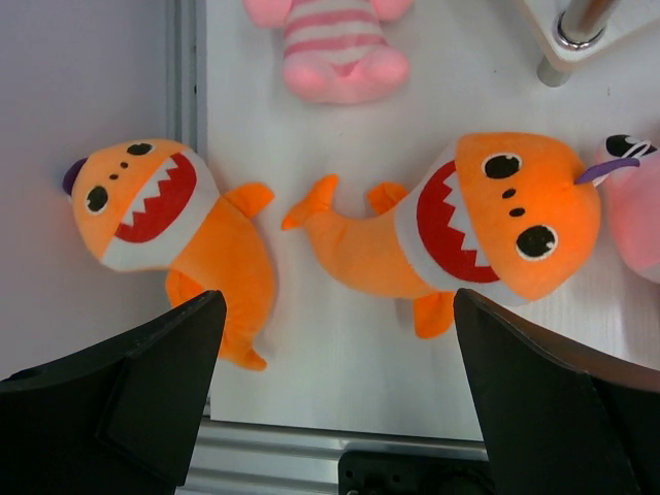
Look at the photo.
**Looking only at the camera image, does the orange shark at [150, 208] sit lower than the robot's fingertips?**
no

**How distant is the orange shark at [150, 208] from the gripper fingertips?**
220 mm

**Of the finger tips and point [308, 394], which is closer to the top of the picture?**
the finger tips

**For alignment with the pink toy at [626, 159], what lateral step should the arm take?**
right: 176 mm

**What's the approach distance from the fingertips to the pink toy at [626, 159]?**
118 mm

